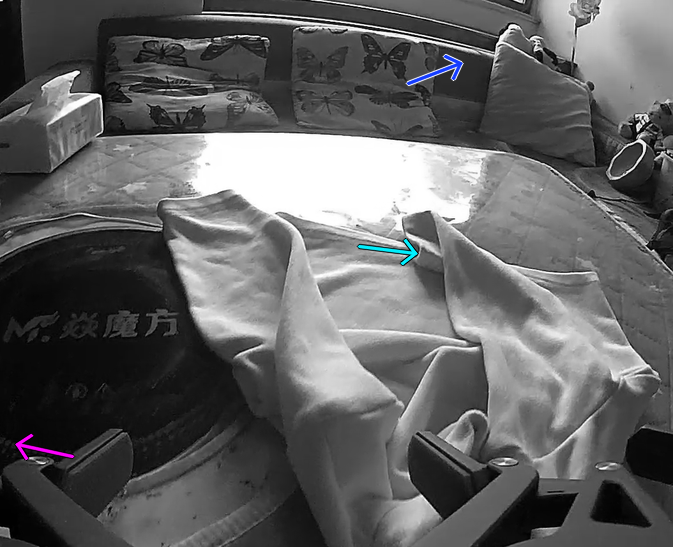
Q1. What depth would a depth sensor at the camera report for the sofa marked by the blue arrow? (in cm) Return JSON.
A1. {"value_cm": 193.1}

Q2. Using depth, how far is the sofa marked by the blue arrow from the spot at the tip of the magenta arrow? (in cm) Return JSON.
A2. {"value_cm": 215.4}

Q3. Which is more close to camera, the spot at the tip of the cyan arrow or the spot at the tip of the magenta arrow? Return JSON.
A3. {"value": "spot at the tip of the magenta arrow"}

